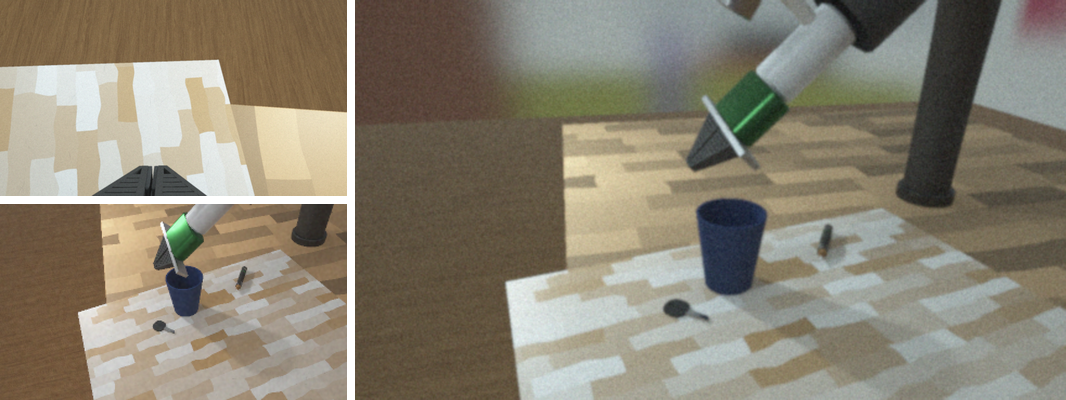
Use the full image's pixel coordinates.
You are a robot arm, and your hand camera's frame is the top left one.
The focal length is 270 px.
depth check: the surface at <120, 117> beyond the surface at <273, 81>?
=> no
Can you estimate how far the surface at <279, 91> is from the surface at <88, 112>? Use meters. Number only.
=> 1.39
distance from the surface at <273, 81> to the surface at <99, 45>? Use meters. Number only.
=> 0.99
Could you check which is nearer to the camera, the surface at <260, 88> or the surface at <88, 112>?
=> surface at <88, 112>
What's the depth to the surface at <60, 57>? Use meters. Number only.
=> 1.36
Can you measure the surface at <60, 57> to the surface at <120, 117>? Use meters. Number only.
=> 1.19
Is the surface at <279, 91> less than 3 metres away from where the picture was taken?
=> yes
